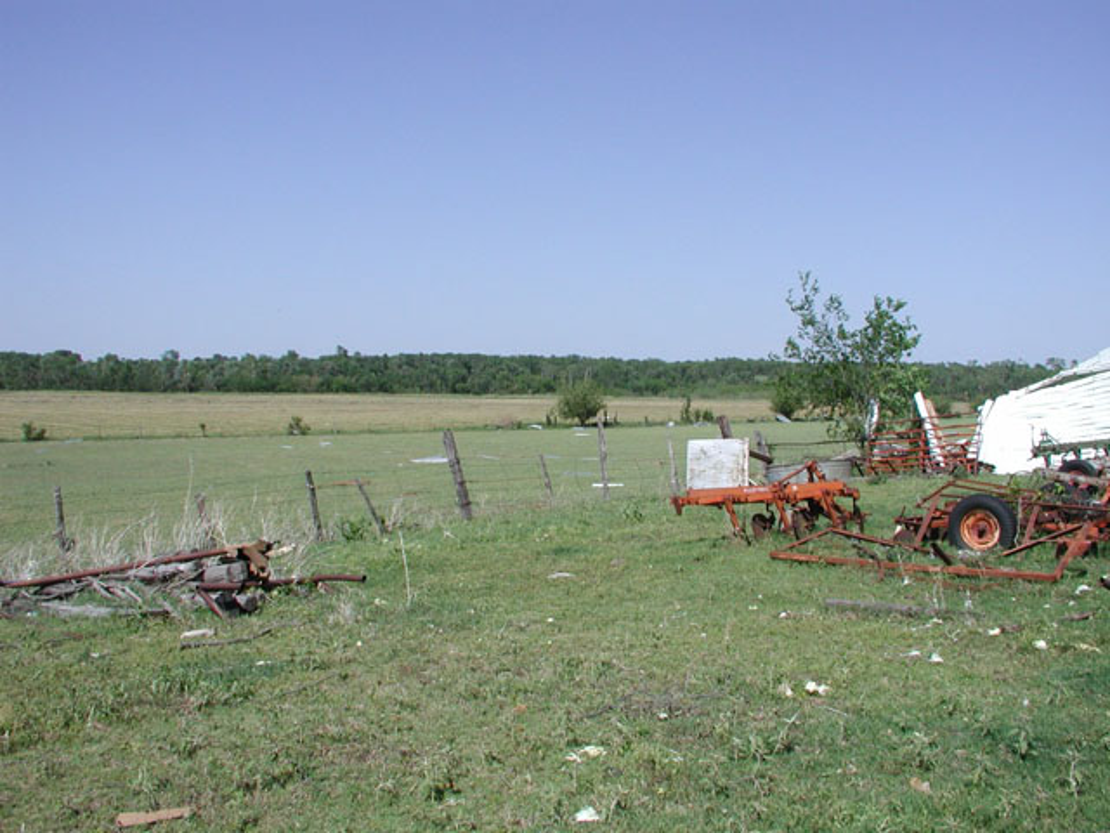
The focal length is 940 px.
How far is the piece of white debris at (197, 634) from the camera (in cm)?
883.6
